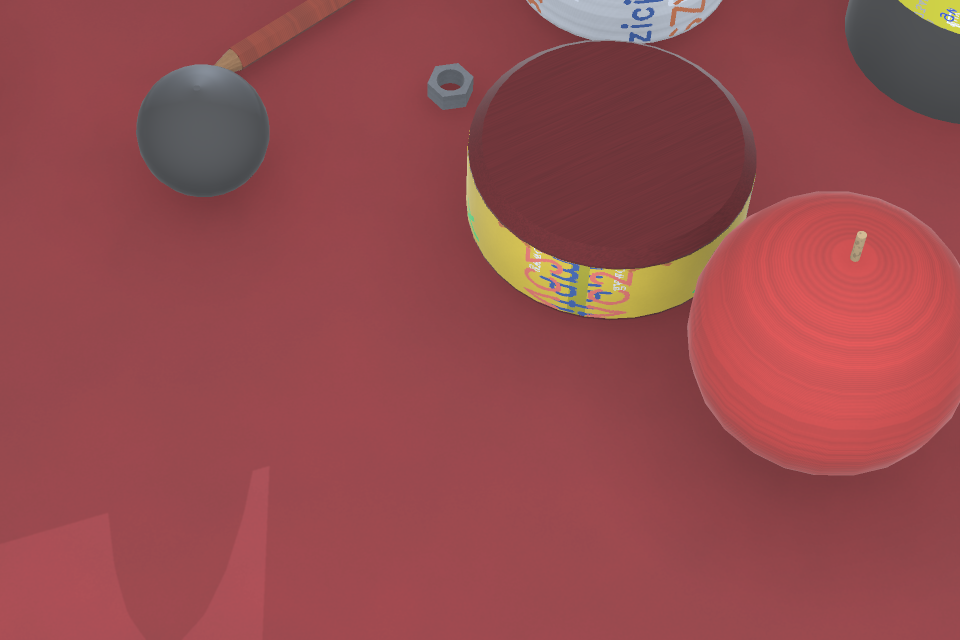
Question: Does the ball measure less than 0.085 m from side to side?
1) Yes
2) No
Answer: 1

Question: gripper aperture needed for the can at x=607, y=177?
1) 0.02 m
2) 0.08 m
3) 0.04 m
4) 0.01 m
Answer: 2

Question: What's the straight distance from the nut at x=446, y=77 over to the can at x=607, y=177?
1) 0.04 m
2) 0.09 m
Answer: 2

